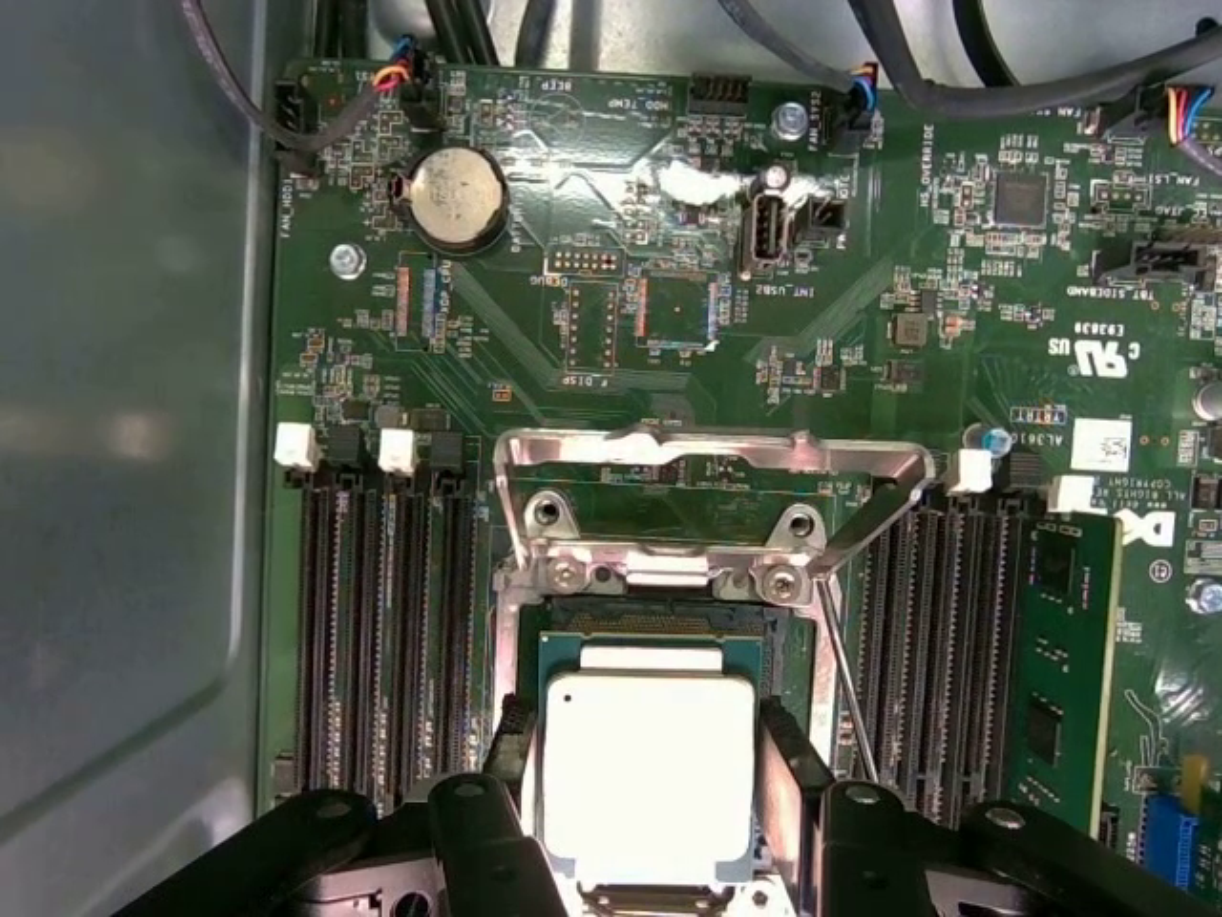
> If the cpu's image x-coordinate (increasing rightward) were mistakenly reported using the round battery near 461,197's, would the value be too small or too large?
too small
> Exchanging the round battery near 461,197 with the dark square socket, does the dark square socket travel toward the image's right or left side?
left
> If the image were displayed upside down on a monitor, which of the dark square socket or the round battery near 461,197 would a viewer see further up the screen?
the dark square socket
